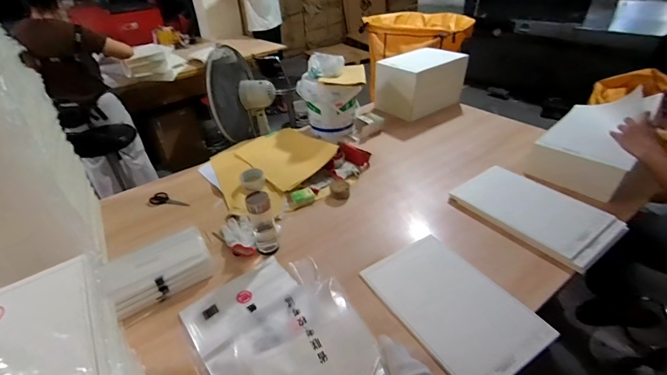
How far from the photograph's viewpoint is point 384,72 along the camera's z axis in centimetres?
160.0

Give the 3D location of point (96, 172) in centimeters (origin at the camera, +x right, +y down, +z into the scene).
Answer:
(-172.9, -10.5, 231.1)

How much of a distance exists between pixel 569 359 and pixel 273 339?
1.36m

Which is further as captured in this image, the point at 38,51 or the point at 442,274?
the point at 38,51

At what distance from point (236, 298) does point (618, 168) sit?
1142 mm

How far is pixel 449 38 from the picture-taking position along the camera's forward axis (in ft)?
6.94

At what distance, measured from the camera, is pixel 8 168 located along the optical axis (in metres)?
0.70

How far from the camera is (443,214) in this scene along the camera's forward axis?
1107 millimetres

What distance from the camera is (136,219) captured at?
1.14 m

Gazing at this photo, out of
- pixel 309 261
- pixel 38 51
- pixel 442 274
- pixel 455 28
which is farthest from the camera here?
pixel 455 28

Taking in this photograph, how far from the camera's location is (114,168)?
1.98m

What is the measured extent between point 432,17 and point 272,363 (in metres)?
2.56

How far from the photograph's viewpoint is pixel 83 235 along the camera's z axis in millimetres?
855

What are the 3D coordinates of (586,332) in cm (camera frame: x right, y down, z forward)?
(106.5, 61.4, 141.8)

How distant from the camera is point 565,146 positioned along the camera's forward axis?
1.11m

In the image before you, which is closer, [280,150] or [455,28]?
[280,150]

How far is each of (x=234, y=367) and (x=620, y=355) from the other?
5.081ft

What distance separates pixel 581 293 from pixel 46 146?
76.08 inches

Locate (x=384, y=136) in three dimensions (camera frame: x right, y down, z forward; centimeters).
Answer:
(22.0, -22.2, 145.5)

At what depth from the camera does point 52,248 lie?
81.4 cm

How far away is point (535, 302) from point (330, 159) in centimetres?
77.6

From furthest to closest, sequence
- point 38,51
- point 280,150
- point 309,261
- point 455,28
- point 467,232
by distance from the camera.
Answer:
point 455,28 → point 38,51 → point 280,150 → point 467,232 → point 309,261

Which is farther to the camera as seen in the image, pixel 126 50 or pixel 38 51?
pixel 126 50
